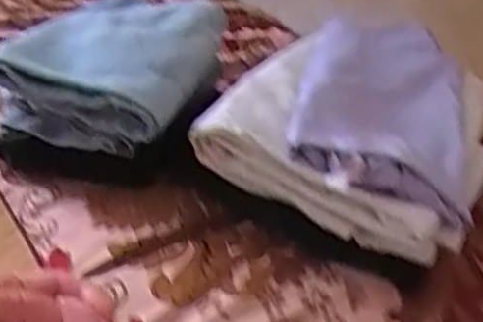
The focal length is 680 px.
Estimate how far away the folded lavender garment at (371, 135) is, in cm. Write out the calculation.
Edge pixels: (329, 22), (470, 224)
Physical span ≈ 23.5 cm
Span in the image = √((470 - 329)² + (224 - 22)²) = 246 px
Depth = focal length · physical span / span in the image = 680 · 23.5 / 246 = 65.0 cm
